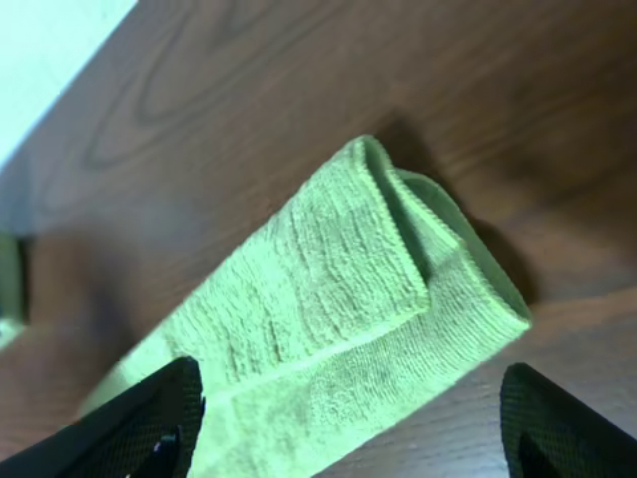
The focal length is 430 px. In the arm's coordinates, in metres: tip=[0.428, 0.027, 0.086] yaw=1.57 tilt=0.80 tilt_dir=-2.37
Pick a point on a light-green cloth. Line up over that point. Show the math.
Light-green cloth: at (360, 304)
Going straight down, the gripper lands at: (472, 352)
Error right in the image ≈ -0.049 m
Error up in the image ≈ 0.016 m
Image right, in the arm's axes = (cos(yaw), sin(yaw)) = (cos(1.57), sin(1.57)) = (0.001, 1.000)
Image up, in the arm's axes = (-sin(yaw), cos(yaw)) = (-1.000, 0.001)
Move = error right × image right + error up × image up = -0.049 × (0.001, 1.000) + 0.016 × (-1.000, 0.001) = (-0.016, -0.049) m
New position = tip + move = (0.428, 0.027) + (-0.016, -0.049) = (0.412, -0.022) m
Length of the move = √((-0.016)² + (-0.049)²) = 0.052 m
Lined up already (within 0.02 m)? 0.052 ≥ 0.02, so no
